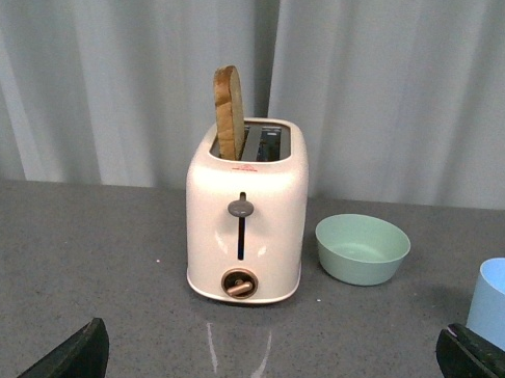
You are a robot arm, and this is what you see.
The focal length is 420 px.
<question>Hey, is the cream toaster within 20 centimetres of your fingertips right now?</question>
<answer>No</answer>
